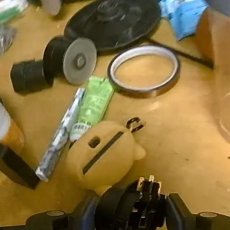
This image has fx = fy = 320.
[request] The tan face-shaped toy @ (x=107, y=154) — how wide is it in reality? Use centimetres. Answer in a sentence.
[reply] To fit around the tan face-shaped toy @ (x=107, y=154), the fingers should spread 7.0 centimetres.
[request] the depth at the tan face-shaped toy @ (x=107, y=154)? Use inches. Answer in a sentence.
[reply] The tan face-shaped toy @ (x=107, y=154) sits 11.0 inches from the camera.
